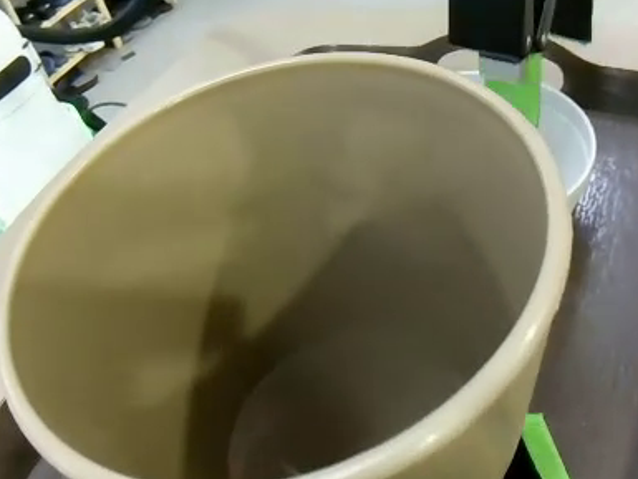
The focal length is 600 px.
<question>Find any cup. Give the pixel, then the depth in inches. Answer in JSON.</question>
<answer>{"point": [294, 324], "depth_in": 6.0}</answer>
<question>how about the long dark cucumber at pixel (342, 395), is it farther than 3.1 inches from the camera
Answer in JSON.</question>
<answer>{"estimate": null}</answer>
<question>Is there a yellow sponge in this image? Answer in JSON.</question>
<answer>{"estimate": false}</answer>
